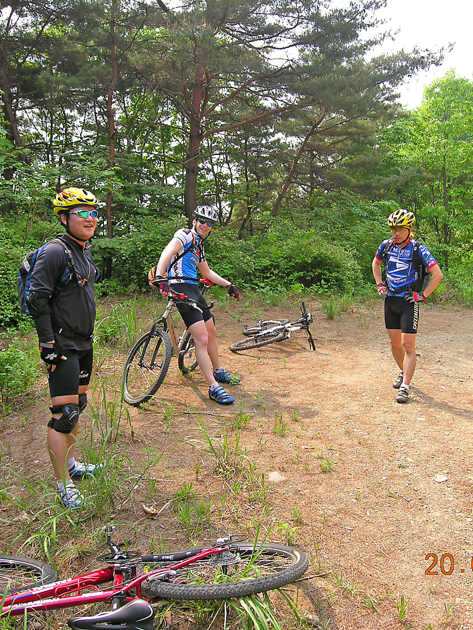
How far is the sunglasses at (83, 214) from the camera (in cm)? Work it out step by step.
Edges: (69, 213), (98, 213)
Real size: about 16.2 cm
Apparent size = 98 - 69 = 29 px
Focal length: about 580 px
Depth = focal length * real size / apparent size = 580 * 16.2 / 29 = 324.0 cm
